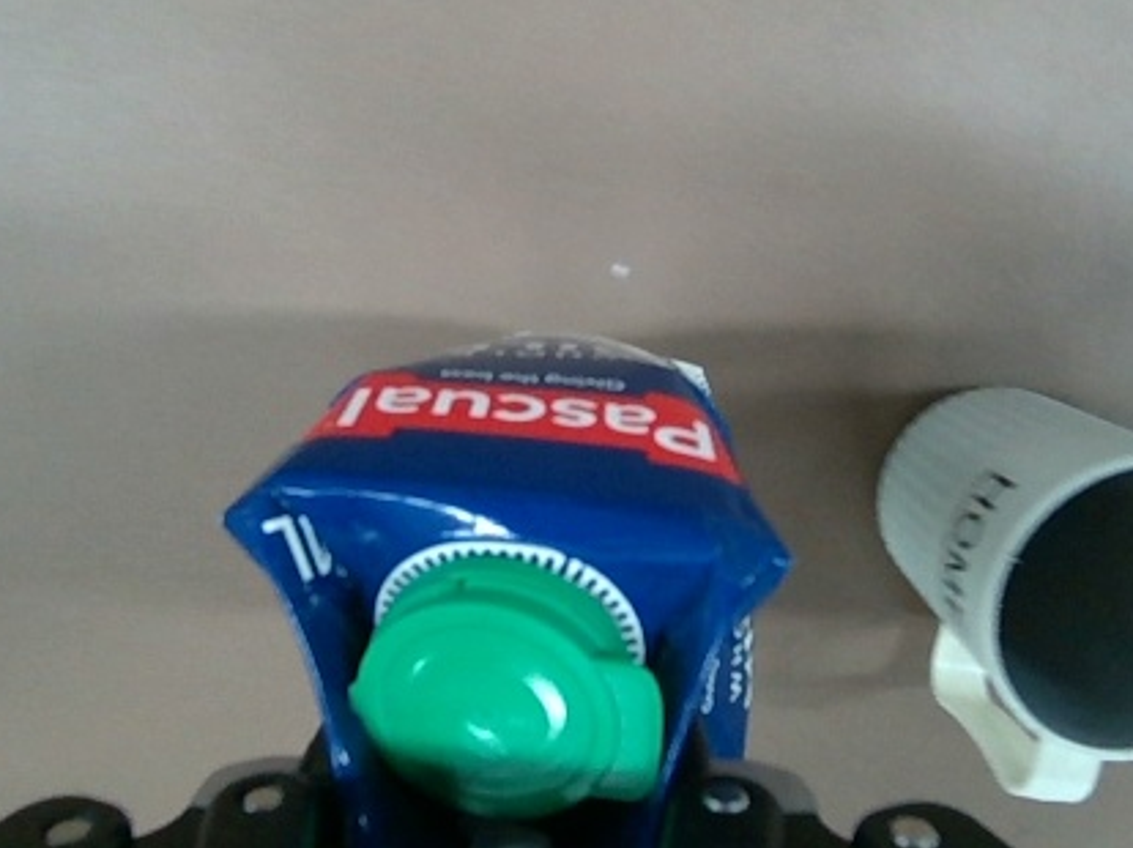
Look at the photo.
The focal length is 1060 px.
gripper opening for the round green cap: 1.4 in
